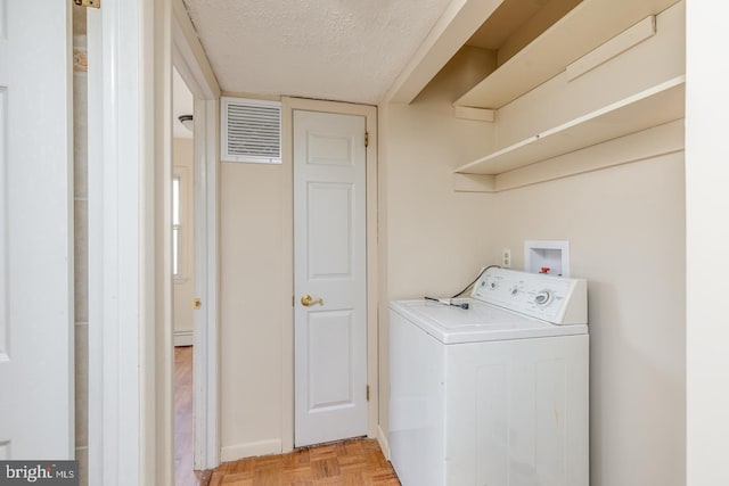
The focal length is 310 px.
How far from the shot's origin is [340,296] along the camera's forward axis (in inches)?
80.7

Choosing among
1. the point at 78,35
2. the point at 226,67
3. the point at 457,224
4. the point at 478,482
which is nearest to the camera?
the point at 78,35

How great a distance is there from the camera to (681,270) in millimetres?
1048

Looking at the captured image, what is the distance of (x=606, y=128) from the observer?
3.78ft

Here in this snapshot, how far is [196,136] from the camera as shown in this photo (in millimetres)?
1823

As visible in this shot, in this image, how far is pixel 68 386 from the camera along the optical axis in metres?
0.76

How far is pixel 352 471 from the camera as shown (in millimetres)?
1788

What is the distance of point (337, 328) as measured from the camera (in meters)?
2.04

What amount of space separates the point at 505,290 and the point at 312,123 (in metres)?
1.51

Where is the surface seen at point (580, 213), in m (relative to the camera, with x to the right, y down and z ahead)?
(0.97, -0.13, 1.41)

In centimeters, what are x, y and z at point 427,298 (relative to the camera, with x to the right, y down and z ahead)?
(37, 33, 184)

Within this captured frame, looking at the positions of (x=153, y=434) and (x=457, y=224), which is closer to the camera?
(x=153, y=434)

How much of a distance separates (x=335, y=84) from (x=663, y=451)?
216 cm

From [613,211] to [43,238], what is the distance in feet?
6.05

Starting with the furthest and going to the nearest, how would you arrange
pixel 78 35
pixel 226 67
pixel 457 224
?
1. pixel 457 224
2. pixel 226 67
3. pixel 78 35

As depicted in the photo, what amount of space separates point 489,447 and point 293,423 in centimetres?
125

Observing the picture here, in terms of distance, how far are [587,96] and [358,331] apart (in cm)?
174

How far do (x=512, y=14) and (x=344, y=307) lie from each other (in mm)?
1917

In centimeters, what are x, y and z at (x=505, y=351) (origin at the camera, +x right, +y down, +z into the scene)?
(54, 42, 121)

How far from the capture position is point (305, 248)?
200cm

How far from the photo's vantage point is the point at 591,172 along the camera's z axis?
135 cm

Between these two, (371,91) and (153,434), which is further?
(371,91)
